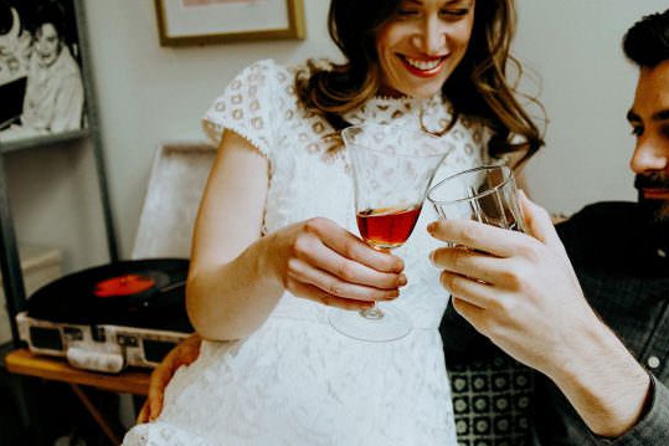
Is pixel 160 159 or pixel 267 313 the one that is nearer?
pixel 267 313

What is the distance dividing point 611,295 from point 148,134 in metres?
1.47

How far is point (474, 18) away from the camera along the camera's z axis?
133cm

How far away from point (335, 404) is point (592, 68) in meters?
0.97

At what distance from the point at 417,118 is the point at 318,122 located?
0.70ft

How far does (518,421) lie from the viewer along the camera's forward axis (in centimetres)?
124

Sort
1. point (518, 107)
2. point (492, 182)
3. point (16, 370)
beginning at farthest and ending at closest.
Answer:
point (16, 370), point (518, 107), point (492, 182)

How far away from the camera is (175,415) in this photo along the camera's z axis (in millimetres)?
1139

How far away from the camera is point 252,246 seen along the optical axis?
1020 mm

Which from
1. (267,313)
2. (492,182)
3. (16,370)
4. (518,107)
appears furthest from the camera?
(16,370)

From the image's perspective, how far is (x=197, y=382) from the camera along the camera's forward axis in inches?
45.9

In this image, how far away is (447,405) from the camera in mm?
1150

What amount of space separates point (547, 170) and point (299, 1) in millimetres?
780

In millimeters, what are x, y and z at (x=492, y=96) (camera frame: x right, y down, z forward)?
(337, -271, 1365)

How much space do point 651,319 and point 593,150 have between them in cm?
54

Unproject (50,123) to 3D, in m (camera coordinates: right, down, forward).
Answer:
(-0.82, -0.29, 1.94)

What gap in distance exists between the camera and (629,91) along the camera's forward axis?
144 centimetres

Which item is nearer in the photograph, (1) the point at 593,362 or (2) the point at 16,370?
(1) the point at 593,362

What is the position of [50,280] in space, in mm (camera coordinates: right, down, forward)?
(-905, 182, 2163)

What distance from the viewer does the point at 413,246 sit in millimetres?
1258

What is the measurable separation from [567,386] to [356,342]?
0.45m

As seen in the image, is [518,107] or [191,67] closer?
[518,107]

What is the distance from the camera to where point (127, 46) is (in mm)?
2018
